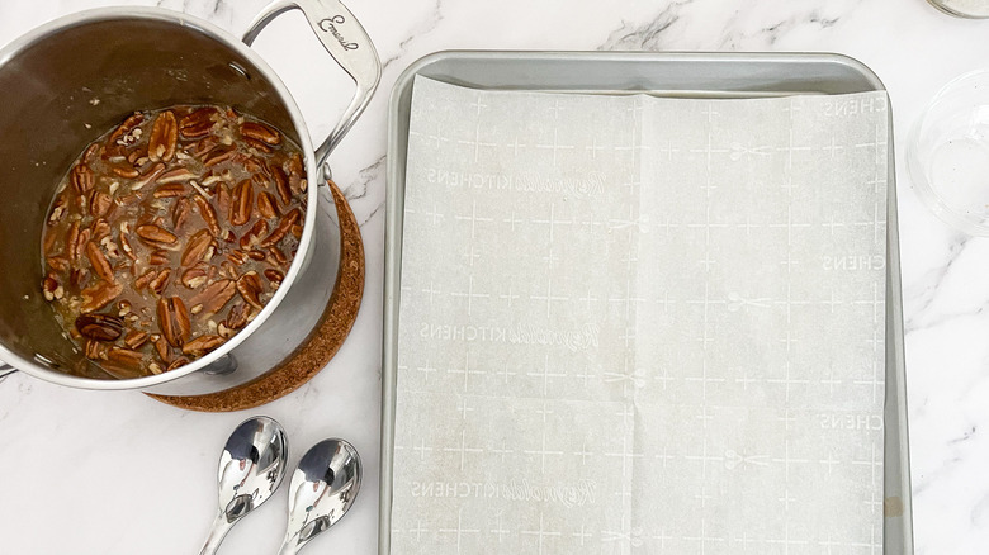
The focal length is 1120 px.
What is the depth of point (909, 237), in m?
0.744
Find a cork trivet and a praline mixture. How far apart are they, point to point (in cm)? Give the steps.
Cork trivet: pixel (312, 344), depth ≈ 70.6 cm
Praline mixture: pixel (171, 236), depth ≈ 66.6 cm
Gap across the image ≈ 10.2 cm
Depth gap = 70.6 − 66.6 = 4.0 cm
Distance = √(gap across the image² + depth gap²) = √(10.2² + 4.0²) = 11.0 cm
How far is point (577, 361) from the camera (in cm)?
69.4
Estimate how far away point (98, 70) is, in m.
0.650
